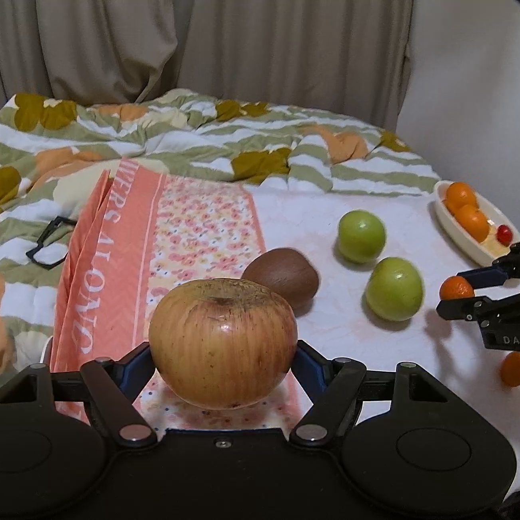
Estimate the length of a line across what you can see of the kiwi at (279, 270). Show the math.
Physical size ≈ 5.5 cm
Edges: (257, 257), (316, 292)
Size in the image = sqrt((316 - 257)^2 + (292 - 257)^2) = 69 px
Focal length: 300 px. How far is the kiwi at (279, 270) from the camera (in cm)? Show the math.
Depth = focal length * physical size / size in the image = 300 * 5.5 / 69 = 23.9 cm
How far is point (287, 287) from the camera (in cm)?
22.2
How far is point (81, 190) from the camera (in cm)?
61.5
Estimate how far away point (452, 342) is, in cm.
22.4
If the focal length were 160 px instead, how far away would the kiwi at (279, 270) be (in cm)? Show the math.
Depth = focal length * physical size / size in the image = 160 * 5.5 / 69 = 12.8 cm
